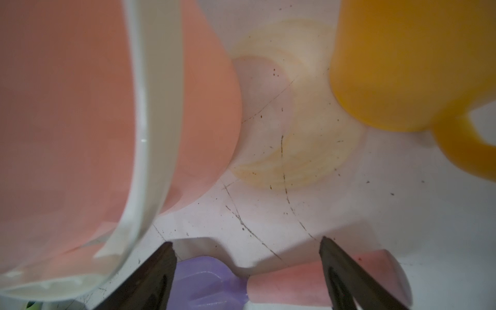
The fingertips will meet the pink handle seen at column 284, row 285 after a gripper-frame move of 3 cm right, 4 cm down and 1 cm forward.
